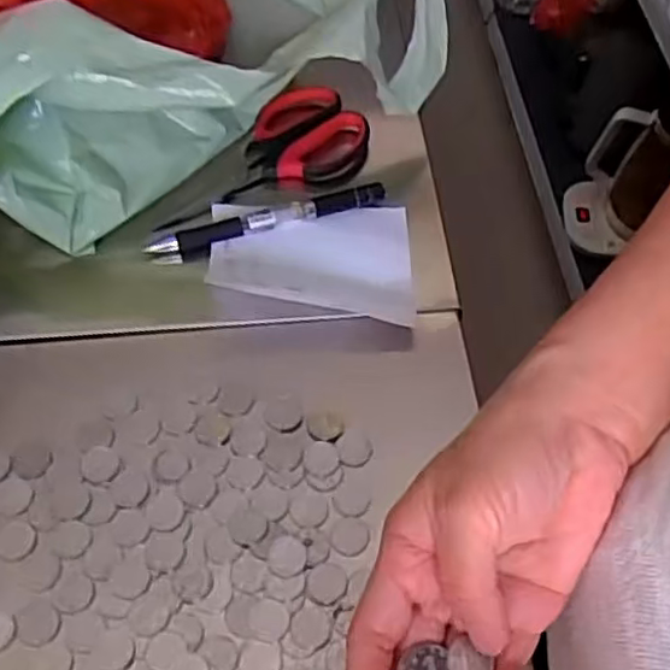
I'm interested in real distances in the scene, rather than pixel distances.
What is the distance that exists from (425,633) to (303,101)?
35.4 cm

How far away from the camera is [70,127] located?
17.53 inches

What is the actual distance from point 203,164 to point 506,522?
0.313 meters

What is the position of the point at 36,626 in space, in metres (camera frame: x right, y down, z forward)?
(-0.131, 0.128, 0.330)

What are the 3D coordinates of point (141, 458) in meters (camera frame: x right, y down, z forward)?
(-0.095, 0.061, 0.377)

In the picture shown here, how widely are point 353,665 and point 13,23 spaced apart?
13.43 inches

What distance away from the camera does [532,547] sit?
277 mm

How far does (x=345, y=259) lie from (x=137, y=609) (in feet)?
0.713

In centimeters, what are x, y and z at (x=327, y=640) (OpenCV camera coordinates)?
(-0.3, 13.4, 32.6)

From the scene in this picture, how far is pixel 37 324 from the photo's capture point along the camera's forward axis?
476 mm

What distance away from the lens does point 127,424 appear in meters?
0.389

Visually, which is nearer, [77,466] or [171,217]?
[77,466]

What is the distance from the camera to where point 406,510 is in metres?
0.285

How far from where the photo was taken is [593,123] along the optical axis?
1.509 metres

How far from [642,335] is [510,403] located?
0.055m

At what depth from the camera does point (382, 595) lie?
0.904ft

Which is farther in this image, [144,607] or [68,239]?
[68,239]

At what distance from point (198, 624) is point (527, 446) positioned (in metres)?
0.169

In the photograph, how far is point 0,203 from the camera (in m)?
0.434

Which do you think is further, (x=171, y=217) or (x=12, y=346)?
(x=171, y=217)

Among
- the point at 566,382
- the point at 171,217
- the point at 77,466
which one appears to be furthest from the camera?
the point at 171,217

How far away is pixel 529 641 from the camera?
27.5 centimetres

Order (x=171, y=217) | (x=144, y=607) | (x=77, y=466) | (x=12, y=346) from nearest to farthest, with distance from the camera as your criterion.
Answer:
(x=144, y=607) < (x=77, y=466) < (x=12, y=346) < (x=171, y=217)
